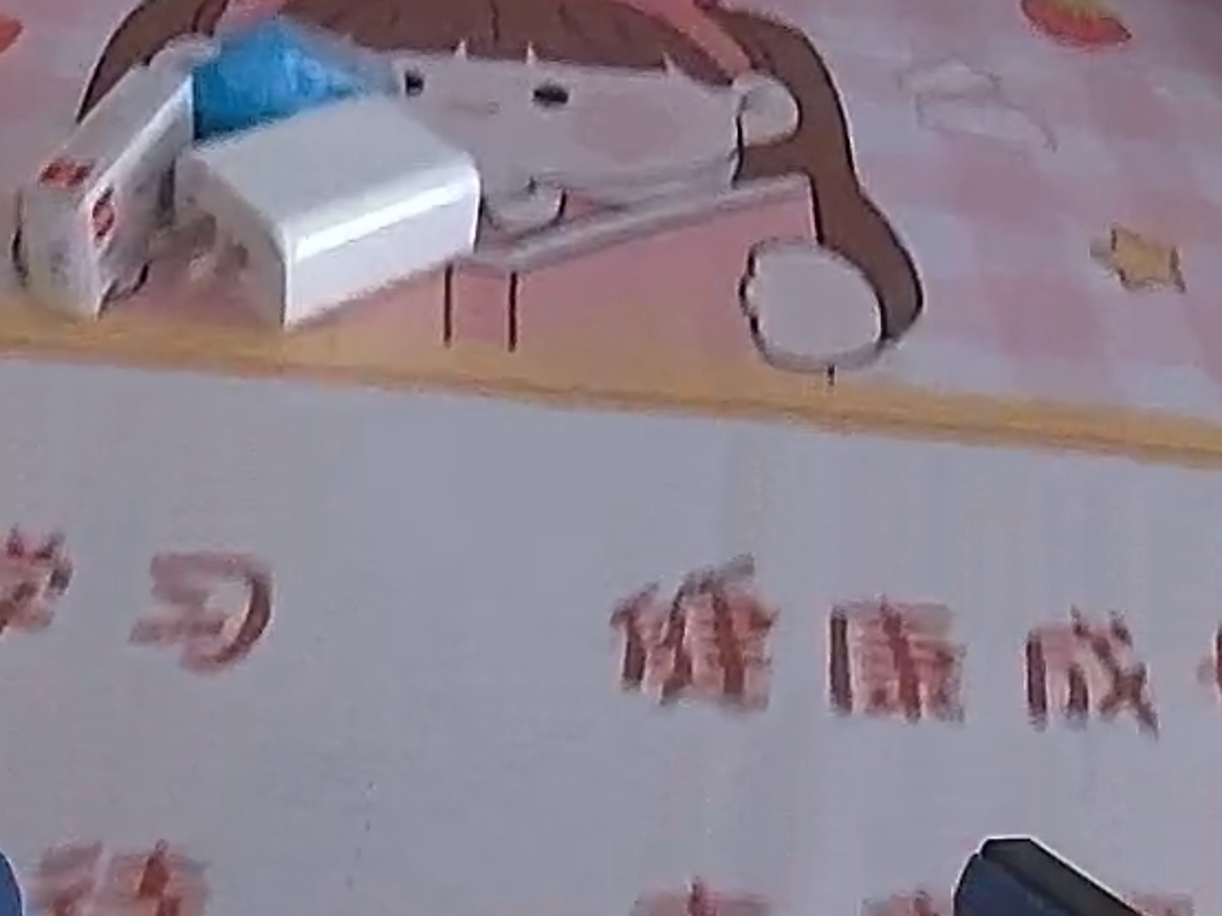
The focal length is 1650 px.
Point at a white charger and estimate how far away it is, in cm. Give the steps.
Position in the image: (335, 203)
Edge pixels: (221, 245), (462, 150)
Apparent span = sqrt((462 - 221)**2 + (245 - 150)**2) = 259 px
Actual span ~ 5.5 cm
Depth = focal length * actual span / apparent span = 1650 * 5.5 / 259 = 35.0 cm
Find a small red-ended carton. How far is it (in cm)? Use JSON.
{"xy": [102, 194], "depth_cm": 32.2}
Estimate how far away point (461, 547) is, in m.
0.30
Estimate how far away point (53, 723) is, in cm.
25.9
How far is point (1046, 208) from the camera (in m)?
0.40
